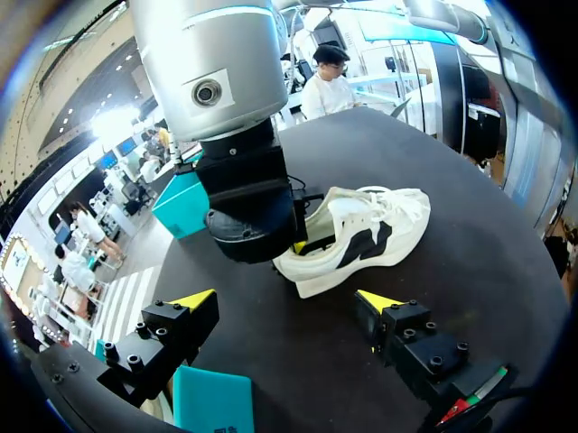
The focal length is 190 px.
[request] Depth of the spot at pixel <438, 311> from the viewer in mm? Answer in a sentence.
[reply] The camera sees the spot at pixel <438, 311> at a depth of 184 millimetres.
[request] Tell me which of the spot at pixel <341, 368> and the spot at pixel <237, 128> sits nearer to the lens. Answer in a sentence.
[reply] In this photo, of the spot at pixel <341, 368> and the spot at pixel <237, 128>, the one closer to the camera is the spot at pixel <237, 128>.
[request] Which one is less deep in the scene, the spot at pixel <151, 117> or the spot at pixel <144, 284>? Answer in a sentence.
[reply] Comparing the spot at pixel <151, 117> and the spot at pixel <144, 284>, the smaller distance from the camera belongs to the spot at pixel <144, 284>.
